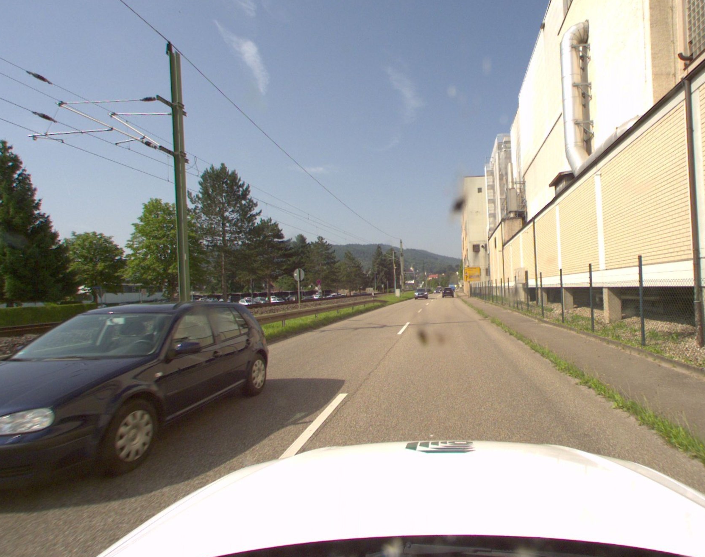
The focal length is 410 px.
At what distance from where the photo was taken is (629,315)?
10.0 m

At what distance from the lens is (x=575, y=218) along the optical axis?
45.2ft

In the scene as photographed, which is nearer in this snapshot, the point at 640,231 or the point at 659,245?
the point at 659,245

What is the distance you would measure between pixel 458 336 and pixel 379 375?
19.4 ft

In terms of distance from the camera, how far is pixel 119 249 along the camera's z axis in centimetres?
5052

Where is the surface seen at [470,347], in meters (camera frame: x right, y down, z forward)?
(3.06, 1.74, 10.08)

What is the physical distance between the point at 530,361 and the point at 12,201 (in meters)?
41.6

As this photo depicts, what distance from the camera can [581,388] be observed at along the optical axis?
18.2 ft

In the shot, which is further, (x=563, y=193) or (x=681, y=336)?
(x=563, y=193)

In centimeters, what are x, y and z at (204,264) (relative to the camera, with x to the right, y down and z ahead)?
(-1541, -146, 4916)

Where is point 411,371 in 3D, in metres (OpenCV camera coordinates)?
(1.15, 1.69, 7.52)

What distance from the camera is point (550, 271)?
18026 mm

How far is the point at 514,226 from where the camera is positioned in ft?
110

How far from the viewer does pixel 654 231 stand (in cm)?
800

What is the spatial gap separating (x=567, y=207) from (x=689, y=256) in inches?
335

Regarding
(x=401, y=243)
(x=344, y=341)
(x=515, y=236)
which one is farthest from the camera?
(x=401, y=243)

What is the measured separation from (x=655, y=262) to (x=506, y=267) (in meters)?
26.7

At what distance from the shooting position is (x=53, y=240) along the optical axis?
3826 centimetres

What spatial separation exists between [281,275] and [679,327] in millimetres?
62047

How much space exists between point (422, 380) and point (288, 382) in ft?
7.38

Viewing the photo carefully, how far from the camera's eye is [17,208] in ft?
120

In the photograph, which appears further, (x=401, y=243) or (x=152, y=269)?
(x=401, y=243)

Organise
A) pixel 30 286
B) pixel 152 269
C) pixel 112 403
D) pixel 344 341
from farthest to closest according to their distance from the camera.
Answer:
pixel 152 269 > pixel 30 286 > pixel 344 341 > pixel 112 403
